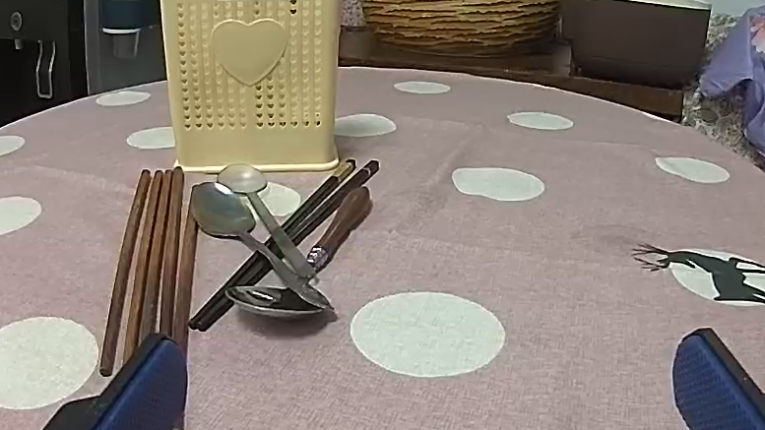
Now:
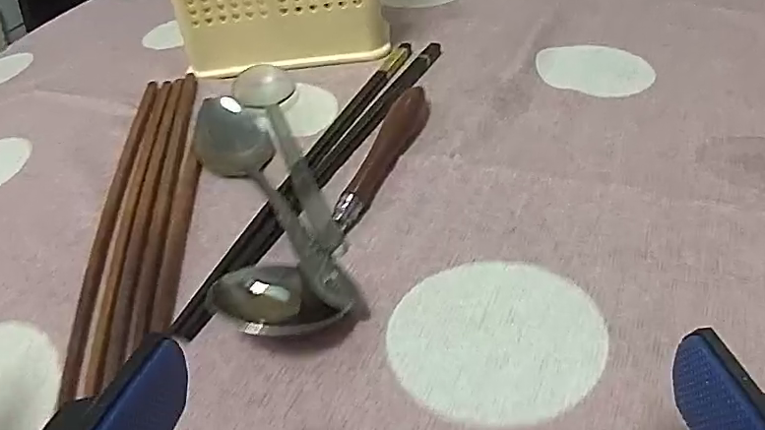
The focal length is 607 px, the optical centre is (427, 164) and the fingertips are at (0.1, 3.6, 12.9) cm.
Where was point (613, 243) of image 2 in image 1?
[507, 283]
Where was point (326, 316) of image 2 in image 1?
[308, 310]
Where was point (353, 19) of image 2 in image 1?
[313, 136]
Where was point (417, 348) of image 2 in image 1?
[371, 336]
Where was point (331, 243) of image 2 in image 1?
[307, 275]
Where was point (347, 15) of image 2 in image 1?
[308, 133]
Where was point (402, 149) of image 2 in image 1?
[353, 227]
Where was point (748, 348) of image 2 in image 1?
[606, 340]
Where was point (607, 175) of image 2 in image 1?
[504, 246]
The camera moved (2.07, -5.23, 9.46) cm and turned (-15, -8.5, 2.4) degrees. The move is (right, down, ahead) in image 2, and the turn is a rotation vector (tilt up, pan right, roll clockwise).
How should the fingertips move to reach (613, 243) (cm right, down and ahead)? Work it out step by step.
Match in image 1: (507, 283)
Lens distortion: small
Corrected for the turn = (507, 283) rotated by (15, 8.5, -2.4) degrees = (601, 118)
Shift in y = 118 - 243 = -125 px
Pixels from centre = 118 - 164 = -46 px
Depth = (focal length × move down - pixels from centre × move ahead) / shift = (607 × (-5.23) - (-46) × 9.46) / (-125) = (-3174.61 - (-435.16)) / (-125) = -2739.45 / (-125) = 21.9 cm
Right of the camera ≈ 7.0 cm
Down from the camera ≈ 3.0 cm
From the fingertips = (right, down, depth) - fingertips = (7.0, 3.0, 21.9) - (0.1, 3.6, 12.9) = (6.9, -0.6, 9.0) cm
Between the fingers? no
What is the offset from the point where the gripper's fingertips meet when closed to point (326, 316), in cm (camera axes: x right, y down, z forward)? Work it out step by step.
Match in image 1: (308, 310)
Lens distortion: small
Corrected for the turn = (308, 310) rotated by (15, 8.5, -2.4) degrees = (405, 150)
Shift in y = 150 - 316 = -166 px
Pixels from centre = 150 - 164 = -14 px
Depth = (focal length × move down - pixels from centre × move ahead) / shift = (607 × (-5.23) - (-14) × 9.46) / (-166) = (-3174.61 - (-132.44)) / (-166) = -3042.17 / (-166) = 18.3 cm
Right of the camera = (x - centre x) × depth / focal length = (326 - 427) × 18.3 / 607 = -3.0 cm
Down from the camera = (y - centre y) × depth / focal length = (316 - 164) × 18.3 / 607 = 4.6 cm
From the fingertips = (right, down, depth) - fingertips = (-3.0, 4.6, 18.3) - (0.1, 3.6, 12.9) = (-3.1, 1.0, 5.4) cm
Between the fingers? no
